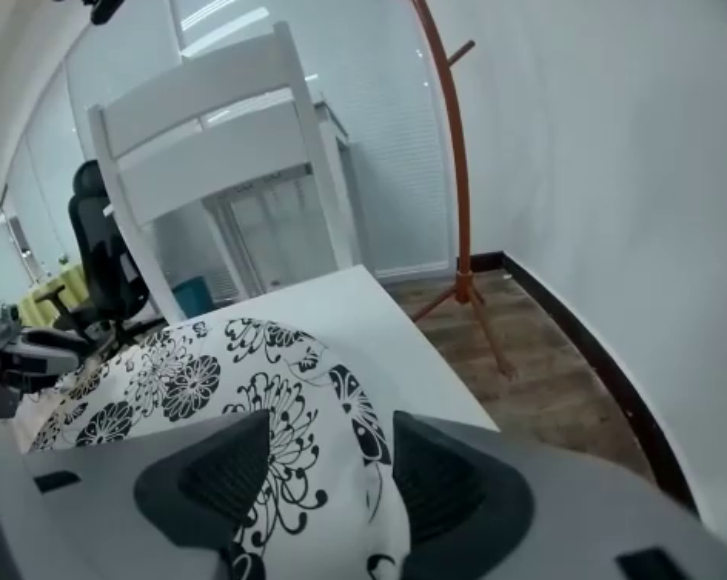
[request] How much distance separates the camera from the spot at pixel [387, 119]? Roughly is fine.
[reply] roughly 828 mm
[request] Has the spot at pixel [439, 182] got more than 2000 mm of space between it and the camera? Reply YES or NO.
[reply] NO
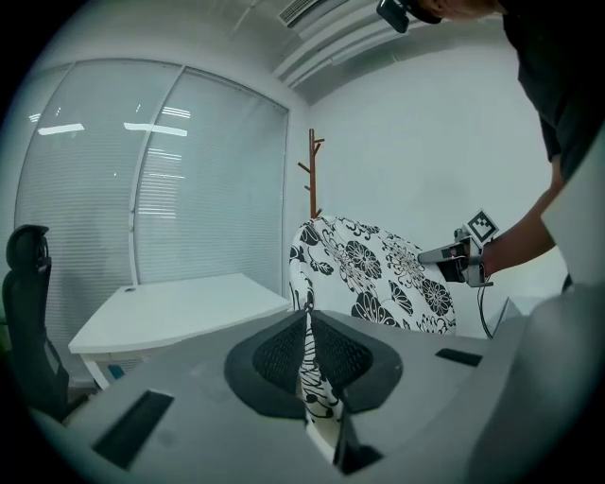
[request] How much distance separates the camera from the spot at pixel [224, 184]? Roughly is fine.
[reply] roughly 918 mm
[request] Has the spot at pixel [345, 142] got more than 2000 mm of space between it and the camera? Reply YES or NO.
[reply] NO
